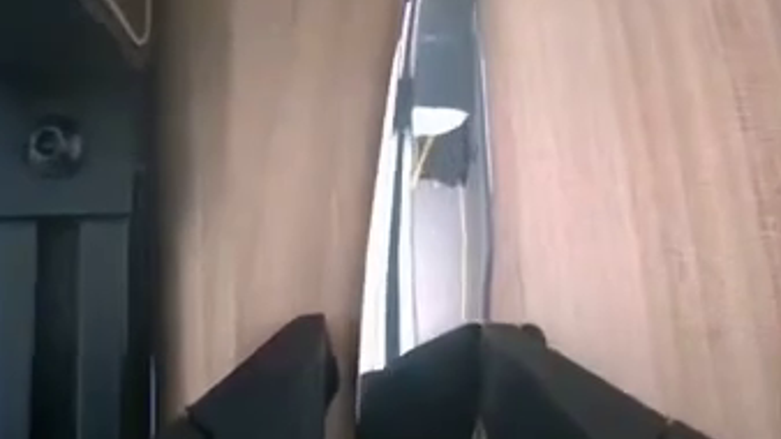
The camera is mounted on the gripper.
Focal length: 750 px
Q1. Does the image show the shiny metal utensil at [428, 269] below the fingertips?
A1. no

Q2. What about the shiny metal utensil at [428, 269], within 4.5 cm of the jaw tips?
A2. yes

